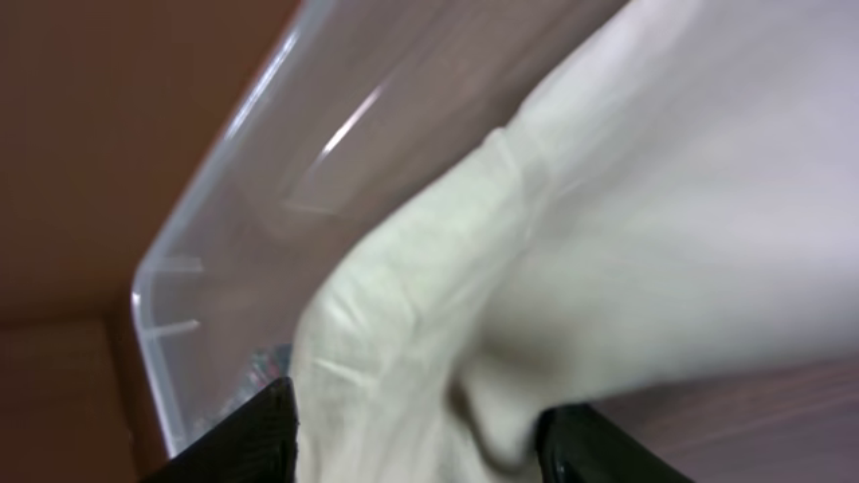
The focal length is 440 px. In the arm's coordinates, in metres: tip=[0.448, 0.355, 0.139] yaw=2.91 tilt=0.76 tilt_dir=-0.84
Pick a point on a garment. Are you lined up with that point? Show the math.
Garment: at (622, 256)
Spot straight below the gripper: (588, 319)
Gap right in the image ≈ 0.010 m
Gap up in the image ≈ 0.026 m
Image right, in the arm's axes = (cos(yaw), sin(yaw)) = (cos(2.91), sin(2.91)) = (-0.973, 0.230)
Image up, in the arm's axes = (-sin(yaw), cos(yaw)) = (-0.230, -0.973)
Move = gap right × image right + gap up × image up = 0.010 × (-0.973, 0.230) + 0.026 × (-0.230, -0.973) = (-0.016, -0.023) m
Target = tip + move = (0.448, 0.355) + (-0.016, -0.023) = (0.432, 0.332) m
Distance to move = √((-0.016)² + (-0.023)²) = 0.028 m
Lined up (within 0.02 m)? 0.028 ≥ 0.02, so no
